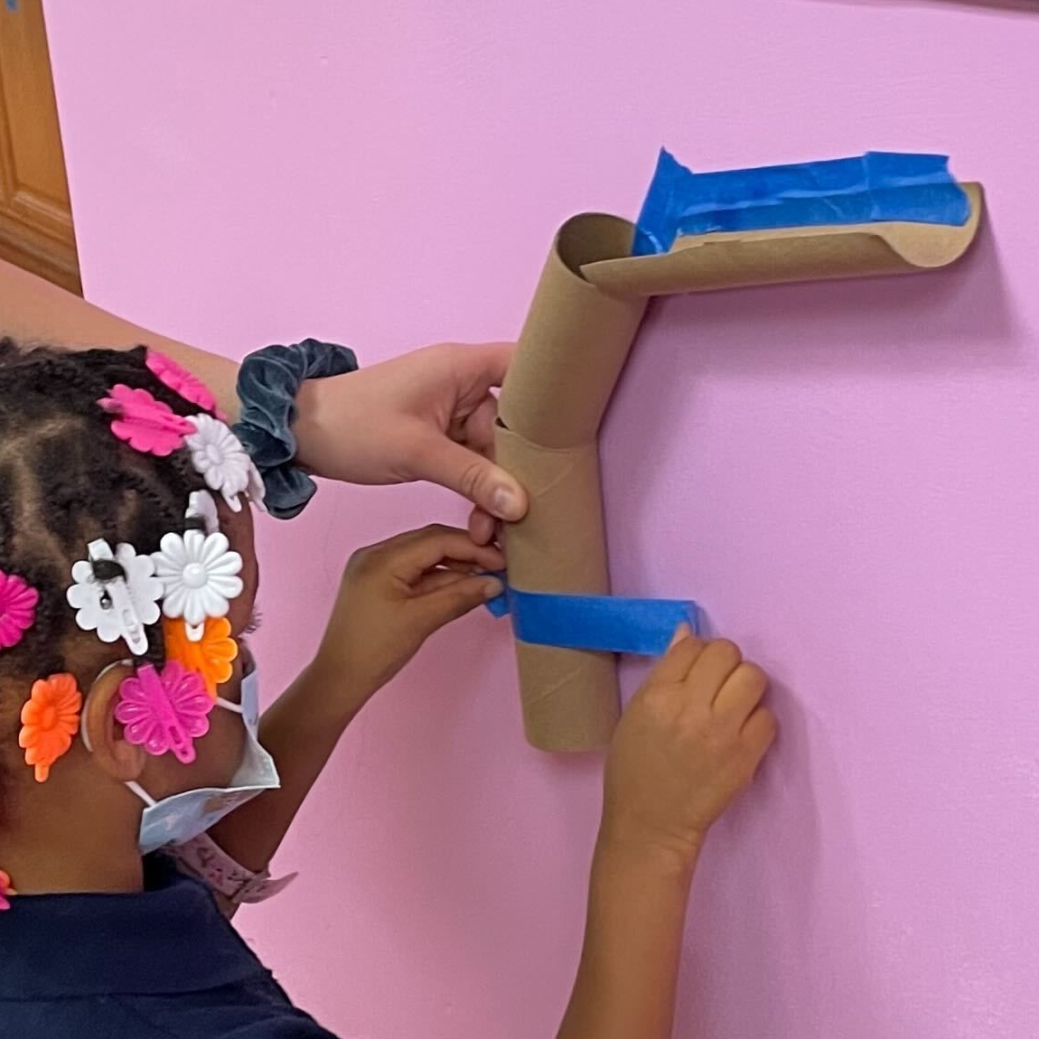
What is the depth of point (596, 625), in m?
1.068
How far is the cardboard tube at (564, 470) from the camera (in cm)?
103.6
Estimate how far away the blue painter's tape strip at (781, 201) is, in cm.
91.2
